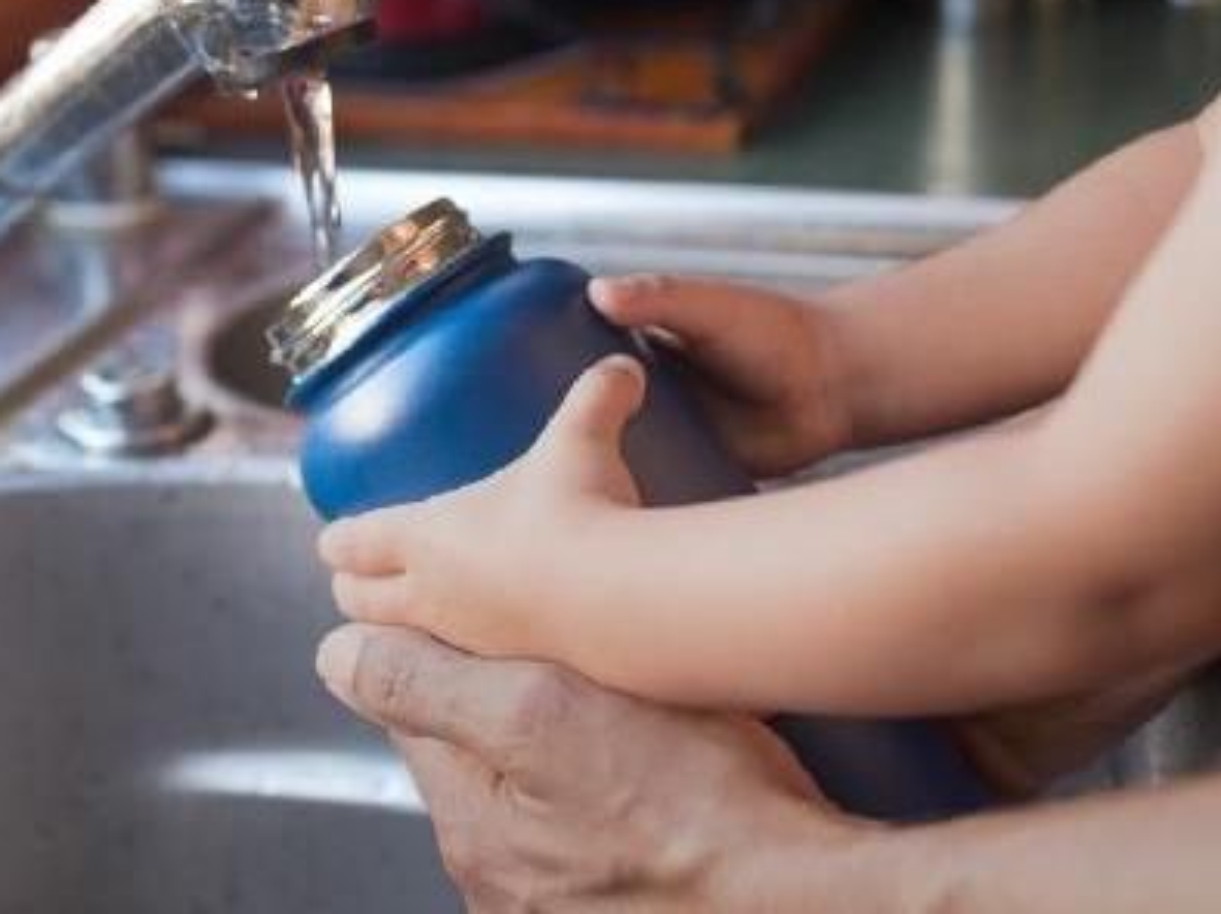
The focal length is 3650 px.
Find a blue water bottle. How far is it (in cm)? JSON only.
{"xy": [488, 395], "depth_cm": 85.7}
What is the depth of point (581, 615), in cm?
83.0
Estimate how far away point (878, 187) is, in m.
1.279
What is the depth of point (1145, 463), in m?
0.773
